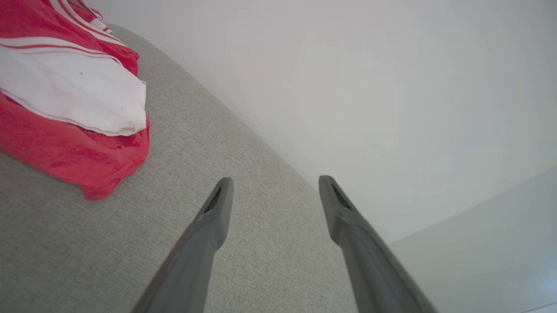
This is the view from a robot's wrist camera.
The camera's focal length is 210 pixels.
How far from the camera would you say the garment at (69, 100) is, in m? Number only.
0.19

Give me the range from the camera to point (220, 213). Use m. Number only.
0.09

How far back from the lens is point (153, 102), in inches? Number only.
12

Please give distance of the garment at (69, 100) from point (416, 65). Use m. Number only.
0.62

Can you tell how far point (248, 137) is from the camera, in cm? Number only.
41

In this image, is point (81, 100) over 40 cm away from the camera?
nope

